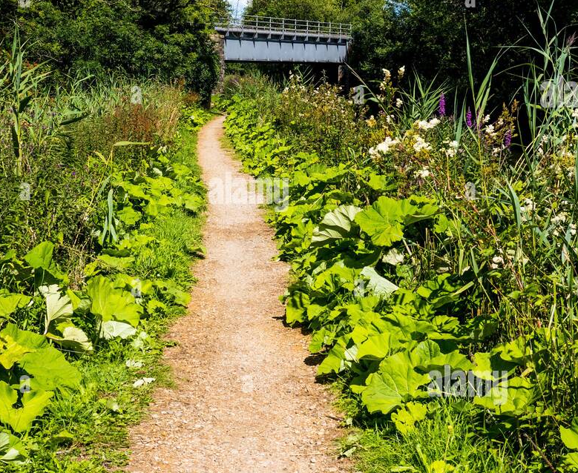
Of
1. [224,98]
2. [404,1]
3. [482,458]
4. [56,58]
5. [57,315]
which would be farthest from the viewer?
[404,1]

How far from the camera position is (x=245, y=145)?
1670 cm

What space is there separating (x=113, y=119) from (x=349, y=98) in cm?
492

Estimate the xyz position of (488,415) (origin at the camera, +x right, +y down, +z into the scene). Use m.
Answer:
(1.05, 0.95, 3.97)

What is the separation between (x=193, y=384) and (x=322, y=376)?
906 millimetres

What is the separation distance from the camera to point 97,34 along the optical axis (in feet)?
84.1

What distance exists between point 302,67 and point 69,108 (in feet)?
153

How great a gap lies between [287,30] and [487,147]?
48639 mm

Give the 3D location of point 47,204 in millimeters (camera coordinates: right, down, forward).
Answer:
(-2051, -268, 6155)

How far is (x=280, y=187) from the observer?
10.8 metres

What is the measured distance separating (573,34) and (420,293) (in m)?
2.13

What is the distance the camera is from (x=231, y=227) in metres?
9.66

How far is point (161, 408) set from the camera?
15.6ft

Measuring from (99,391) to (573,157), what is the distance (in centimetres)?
330

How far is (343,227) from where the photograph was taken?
6.45 m

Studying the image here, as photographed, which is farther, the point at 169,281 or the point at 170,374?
the point at 169,281

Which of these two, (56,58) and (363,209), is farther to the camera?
(56,58)

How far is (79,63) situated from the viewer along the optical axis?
23.7 metres

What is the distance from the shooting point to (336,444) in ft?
14.2

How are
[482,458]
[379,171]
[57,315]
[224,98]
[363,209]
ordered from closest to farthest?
[482,458]
[57,315]
[363,209]
[379,171]
[224,98]

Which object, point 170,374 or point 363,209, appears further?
point 363,209

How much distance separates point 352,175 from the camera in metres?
8.03

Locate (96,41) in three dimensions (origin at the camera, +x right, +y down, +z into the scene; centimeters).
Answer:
(-681, -687, 2556)
